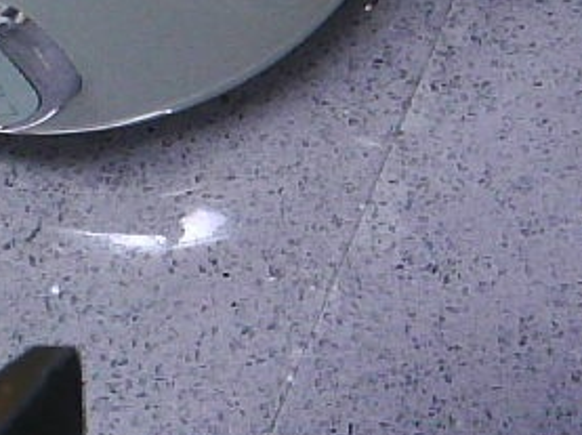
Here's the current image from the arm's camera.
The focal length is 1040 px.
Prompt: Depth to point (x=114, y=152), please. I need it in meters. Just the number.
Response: 0.370

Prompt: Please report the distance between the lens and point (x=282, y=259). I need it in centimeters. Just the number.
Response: 35.4

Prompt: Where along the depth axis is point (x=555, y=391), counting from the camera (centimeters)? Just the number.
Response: 33.3

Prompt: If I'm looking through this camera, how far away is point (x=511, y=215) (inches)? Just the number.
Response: 13.8

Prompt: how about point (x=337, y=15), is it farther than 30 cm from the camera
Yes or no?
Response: yes

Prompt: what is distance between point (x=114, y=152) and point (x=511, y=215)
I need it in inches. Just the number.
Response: 5.5

